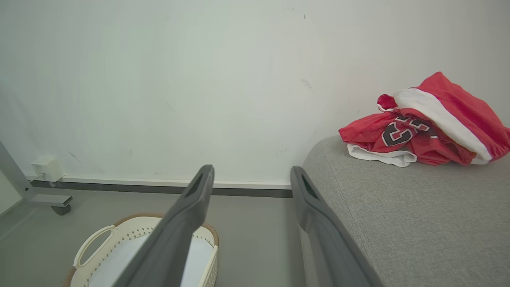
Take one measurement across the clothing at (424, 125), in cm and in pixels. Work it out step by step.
True span: about 13.3 cm
Edge pixels: (423, 81), (425, 164)
Span in pixels = sqrt((425 - 423)^2 + (164 - 81)^2) = 83 px
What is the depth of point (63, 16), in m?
0.51
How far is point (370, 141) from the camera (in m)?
0.35
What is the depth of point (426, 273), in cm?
18.7
